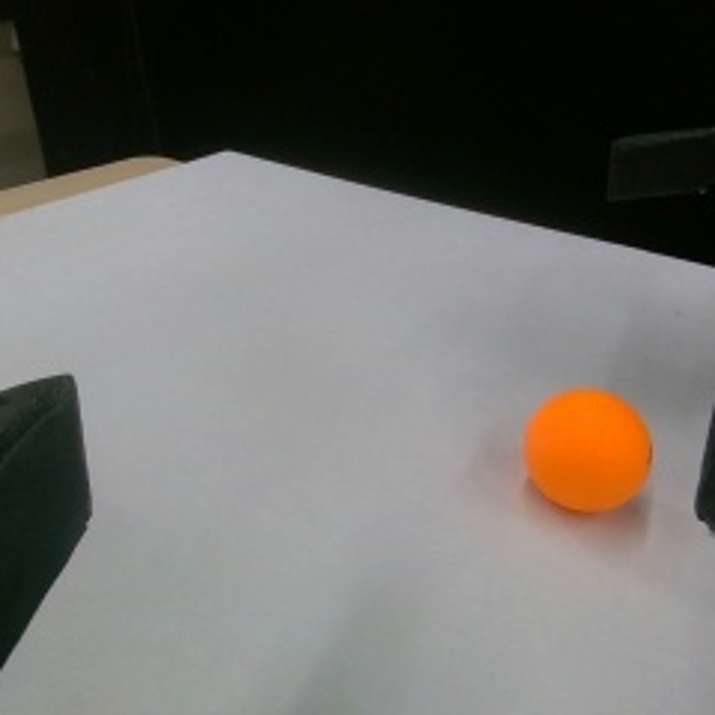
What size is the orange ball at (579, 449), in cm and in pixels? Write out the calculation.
Actual size ≈ 3.8 cm
Edges: (525, 449), (650, 449)
Size in the image = 650 - 525 = 125 px
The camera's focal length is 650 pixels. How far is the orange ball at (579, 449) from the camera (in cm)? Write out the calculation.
Distance = focal length · actual size / size in the image = 650 · 3.8 / 125 = 19.8 cm
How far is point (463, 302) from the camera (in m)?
0.351
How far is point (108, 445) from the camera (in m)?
0.236
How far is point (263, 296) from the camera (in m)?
0.342
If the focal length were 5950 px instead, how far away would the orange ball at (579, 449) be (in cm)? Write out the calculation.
Distance = focal length · actual size / size in the image = 5950 · 3.8 / 125 = 180.9 cm
